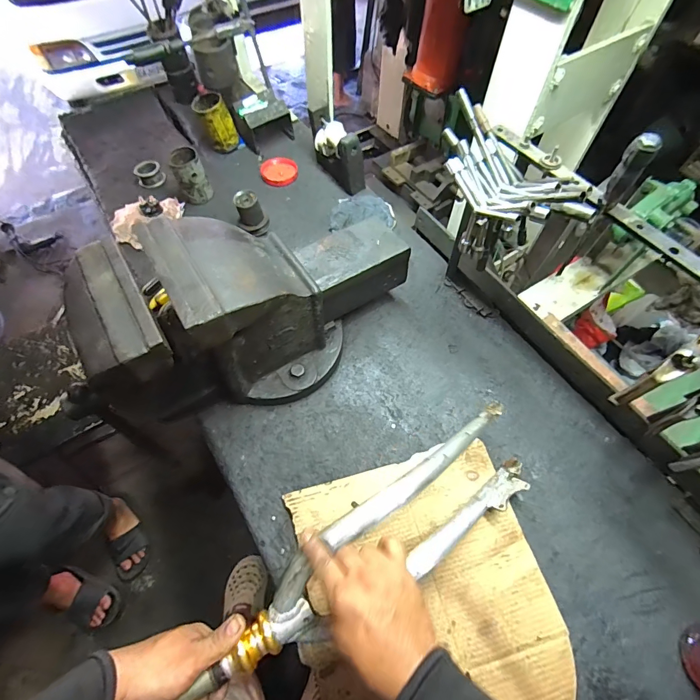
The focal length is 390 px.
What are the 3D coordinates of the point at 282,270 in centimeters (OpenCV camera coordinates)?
(-9.9, -11.8, 57.3)

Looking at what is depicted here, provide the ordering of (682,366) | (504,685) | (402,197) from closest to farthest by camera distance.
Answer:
(682,366) → (504,685) → (402,197)

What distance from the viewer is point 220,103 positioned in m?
0.93

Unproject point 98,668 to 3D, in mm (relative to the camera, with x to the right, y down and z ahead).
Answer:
(-239, 302, 368)

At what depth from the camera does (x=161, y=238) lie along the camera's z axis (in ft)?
1.66

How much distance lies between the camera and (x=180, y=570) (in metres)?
1.26

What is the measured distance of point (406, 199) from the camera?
1.21 m

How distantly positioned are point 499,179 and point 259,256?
34.8cm

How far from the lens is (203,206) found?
931 millimetres

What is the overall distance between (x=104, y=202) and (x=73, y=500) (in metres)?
0.76

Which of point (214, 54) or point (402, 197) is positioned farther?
point (402, 197)

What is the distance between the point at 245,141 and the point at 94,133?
0.43 meters

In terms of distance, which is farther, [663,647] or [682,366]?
[663,647]

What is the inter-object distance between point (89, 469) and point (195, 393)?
106.8 centimetres

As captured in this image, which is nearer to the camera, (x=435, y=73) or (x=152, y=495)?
(x=435, y=73)

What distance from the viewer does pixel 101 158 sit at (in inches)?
40.83

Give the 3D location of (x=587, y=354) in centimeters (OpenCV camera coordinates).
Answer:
(47.4, 1.0, 77.7)

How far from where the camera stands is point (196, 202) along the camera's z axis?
926 millimetres

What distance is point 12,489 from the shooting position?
74.3cm

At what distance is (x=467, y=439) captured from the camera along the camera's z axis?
53.6cm

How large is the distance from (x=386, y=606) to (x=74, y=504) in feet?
3.21

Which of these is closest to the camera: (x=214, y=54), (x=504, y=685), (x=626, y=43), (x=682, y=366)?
(x=682, y=366)

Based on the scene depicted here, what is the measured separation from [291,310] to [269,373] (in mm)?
147
